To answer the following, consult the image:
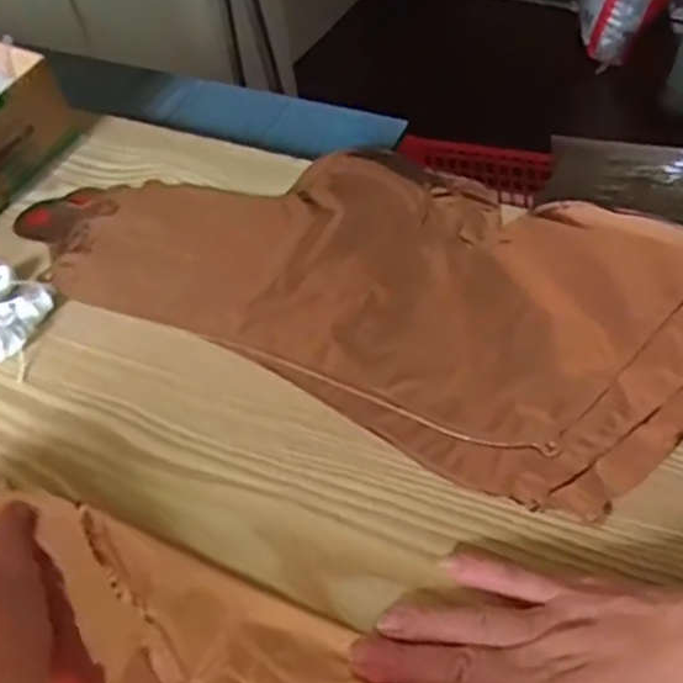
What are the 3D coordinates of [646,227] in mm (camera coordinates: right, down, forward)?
(204, -76, 522)

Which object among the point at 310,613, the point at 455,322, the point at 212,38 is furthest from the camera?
the point at 212,38

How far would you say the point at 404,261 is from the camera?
0.492m

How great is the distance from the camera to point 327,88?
7.208 ft

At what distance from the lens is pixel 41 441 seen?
1.511 ft

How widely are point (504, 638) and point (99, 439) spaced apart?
24.5cm

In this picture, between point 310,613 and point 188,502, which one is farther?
point 188,502

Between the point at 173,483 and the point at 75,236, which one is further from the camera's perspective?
the point at 75,236

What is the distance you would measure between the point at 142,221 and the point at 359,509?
27.8 centimetres

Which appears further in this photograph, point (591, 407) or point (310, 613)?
point (591, 407)

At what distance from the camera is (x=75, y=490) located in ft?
1.432

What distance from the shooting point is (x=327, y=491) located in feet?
1.370

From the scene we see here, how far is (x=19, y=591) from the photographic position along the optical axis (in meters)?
0.369

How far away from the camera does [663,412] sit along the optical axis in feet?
1.382

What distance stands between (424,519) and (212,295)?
0.211m

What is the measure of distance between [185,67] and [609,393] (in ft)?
3.761

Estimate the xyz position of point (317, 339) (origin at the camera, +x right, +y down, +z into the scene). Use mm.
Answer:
(-14, -1, 481)

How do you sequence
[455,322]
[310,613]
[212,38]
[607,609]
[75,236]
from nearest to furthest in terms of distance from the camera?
[607,609], [310,613], [455,322], [75,236], [212,38]

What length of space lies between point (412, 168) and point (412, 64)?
168.4cm

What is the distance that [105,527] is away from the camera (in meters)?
0.419

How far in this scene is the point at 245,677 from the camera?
1.196 ft

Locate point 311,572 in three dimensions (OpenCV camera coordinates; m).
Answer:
(-0.014, 0.111, 0.391)

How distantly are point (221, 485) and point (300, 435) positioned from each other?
4.9 cm
